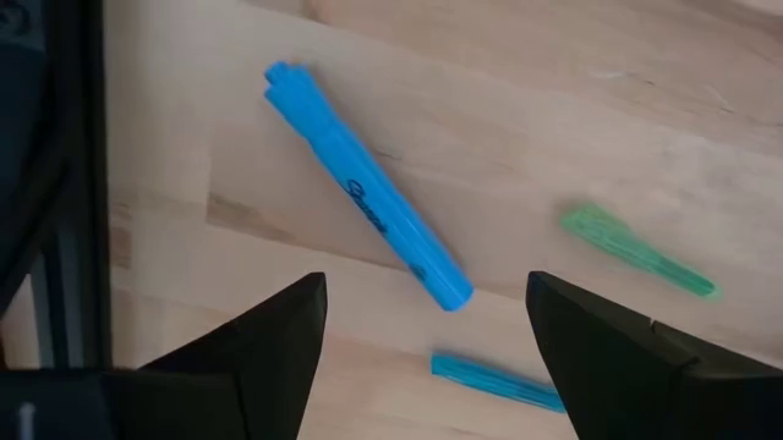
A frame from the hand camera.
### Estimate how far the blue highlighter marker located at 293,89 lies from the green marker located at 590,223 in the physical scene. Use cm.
~13.6 centimeters.

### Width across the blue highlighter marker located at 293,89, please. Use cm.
~1.5 centimeters.

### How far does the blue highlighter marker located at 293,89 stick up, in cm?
~1.7 centimeters.

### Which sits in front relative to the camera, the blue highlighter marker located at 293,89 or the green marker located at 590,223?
The blue highlighter marker.

